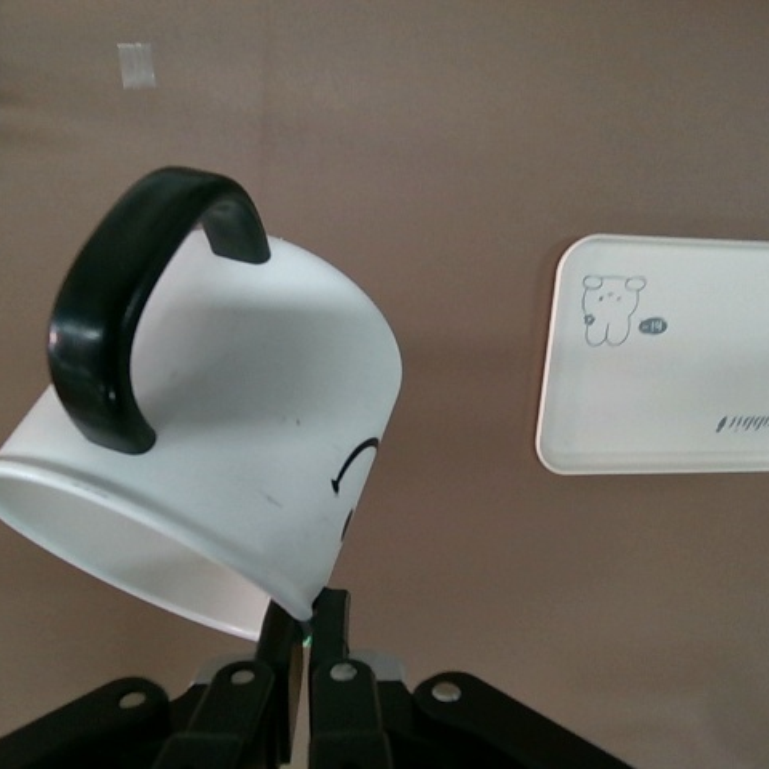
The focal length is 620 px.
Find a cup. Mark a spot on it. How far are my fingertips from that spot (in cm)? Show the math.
Where the fingertips would meet: at (310, 626), depth ≈ 16.4 cm
Cup: at (189, 463), depth ≈ 13.4 cm
Ahead = object depth - fingertip depth = 13.4 - 16.4 = -3.0 cm
Right of the fingertips ≈ -2.4 cm
Down from the fingertips ≈ -4.7 cm
Total distance = sqrt(ahead^2 + right^2 + down^2) = sqrt((-3.0)^2 + (-2.4)^2 + (-4.7)^2) = 6.1 cm
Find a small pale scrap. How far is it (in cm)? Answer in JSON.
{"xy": [136, 55], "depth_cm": 45.1}
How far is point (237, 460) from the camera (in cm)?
14.0
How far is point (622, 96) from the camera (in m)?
0.50
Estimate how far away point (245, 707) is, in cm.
10.6
